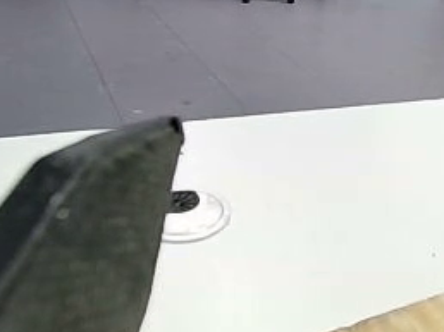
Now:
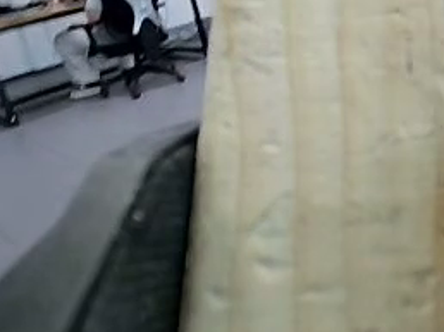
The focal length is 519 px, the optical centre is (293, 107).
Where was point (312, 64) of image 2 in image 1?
moved
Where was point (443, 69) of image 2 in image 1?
moved
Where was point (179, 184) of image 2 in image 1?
on the gripper
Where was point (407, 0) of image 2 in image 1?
moved
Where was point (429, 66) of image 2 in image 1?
moved
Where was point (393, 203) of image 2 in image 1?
out of view
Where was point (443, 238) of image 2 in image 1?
out of view
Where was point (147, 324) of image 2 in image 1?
on the gripper
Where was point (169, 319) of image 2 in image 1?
on the gripper
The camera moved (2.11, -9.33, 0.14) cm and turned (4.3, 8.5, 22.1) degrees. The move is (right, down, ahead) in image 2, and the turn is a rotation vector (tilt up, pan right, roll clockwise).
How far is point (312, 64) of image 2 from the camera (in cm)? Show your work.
In image 1: it moved, so can't triangulate
Depth ≈ 7.9 cm
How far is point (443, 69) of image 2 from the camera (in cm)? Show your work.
In image 1: it moved, so can't triangulate
Depth ≈ 8.1 cm
